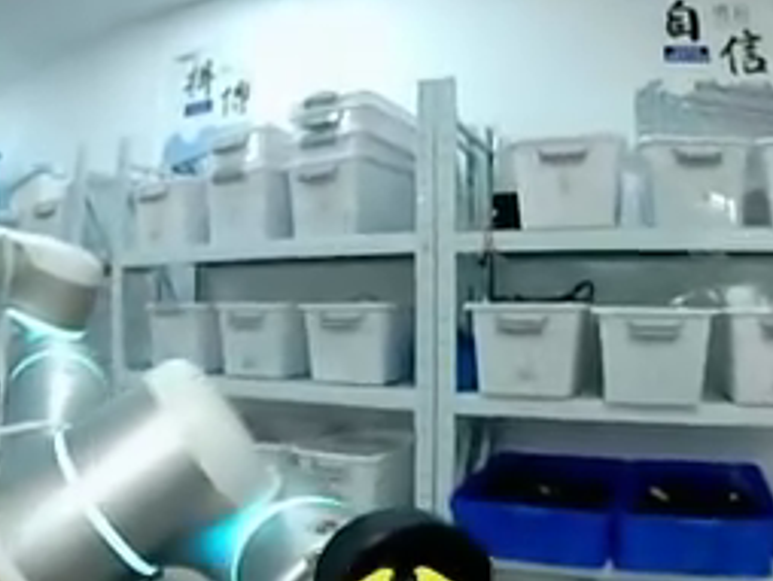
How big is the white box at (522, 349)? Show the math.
Physical span ≈ 25.4 cm
Edges: (479, 349), (582, 349)
Apparent span = 582 − 479 = 103 px
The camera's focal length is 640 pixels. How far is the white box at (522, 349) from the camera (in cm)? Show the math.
Depth = focal length × physical span / apparent span = 640 × 25.4 / 103 = 157.8 cm
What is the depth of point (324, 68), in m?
2.362
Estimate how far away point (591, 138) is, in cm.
147.4
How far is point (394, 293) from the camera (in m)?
2.206
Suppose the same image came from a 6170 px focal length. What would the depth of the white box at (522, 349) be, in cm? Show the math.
Depth = focal length × physical span / apparent span = 6170 × 25.4 / 103 = 1521.5 cm
